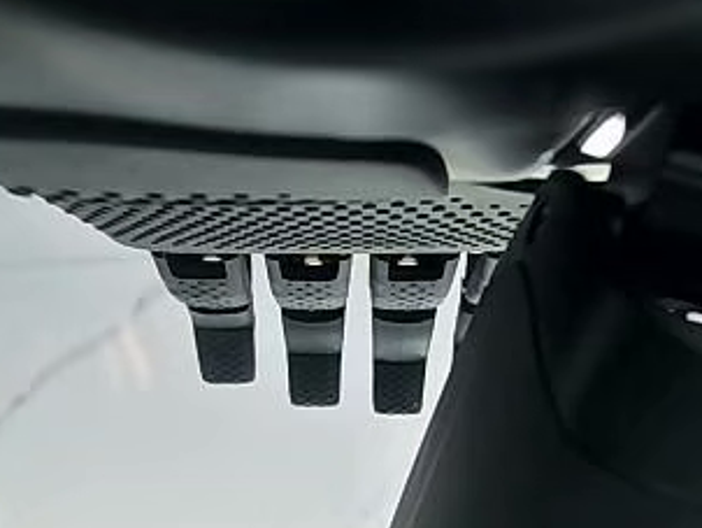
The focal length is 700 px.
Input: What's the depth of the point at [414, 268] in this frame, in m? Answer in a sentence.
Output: Along the camera's viewing axis, the point at [414, 268] is 0.144 m out.
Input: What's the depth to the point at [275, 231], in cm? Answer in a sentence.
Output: Measured from the camera, the point at [275, 231] is 10.8 cm away.
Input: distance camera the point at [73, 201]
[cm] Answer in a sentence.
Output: The estimated depth of the point at [73, 201] from the camera is 8.3 cm.
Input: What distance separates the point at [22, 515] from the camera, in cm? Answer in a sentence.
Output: The point at [22, 515] is at a depth of 67.6 cm.
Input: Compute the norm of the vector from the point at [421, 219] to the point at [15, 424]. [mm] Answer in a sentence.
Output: The Euclidean distance from the point at [421, 219] to the point at [15, 424] measures 639 mm.
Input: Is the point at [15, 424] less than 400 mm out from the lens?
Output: No
